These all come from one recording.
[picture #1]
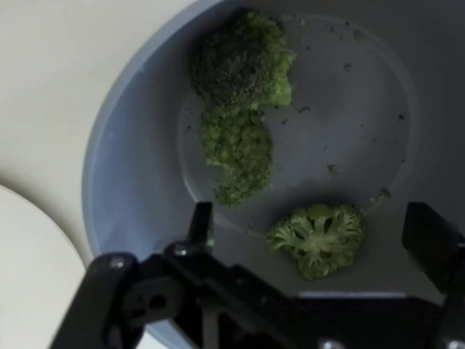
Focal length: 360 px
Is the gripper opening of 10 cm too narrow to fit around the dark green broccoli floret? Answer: No.
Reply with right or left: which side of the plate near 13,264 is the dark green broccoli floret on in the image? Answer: Right.
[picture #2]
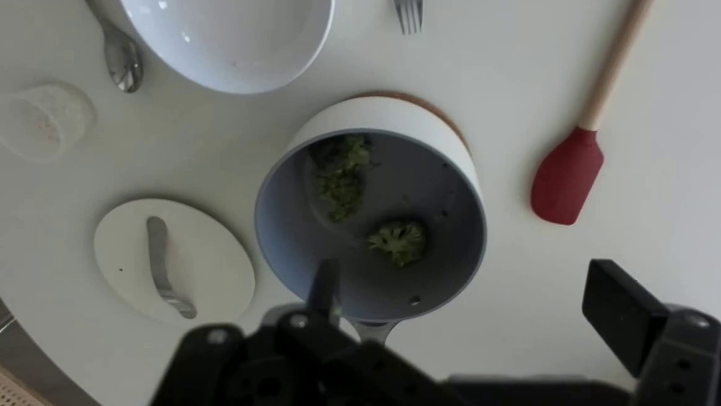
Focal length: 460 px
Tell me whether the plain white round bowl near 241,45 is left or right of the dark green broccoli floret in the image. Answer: Left.
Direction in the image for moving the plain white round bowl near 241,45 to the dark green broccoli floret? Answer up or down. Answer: Down.
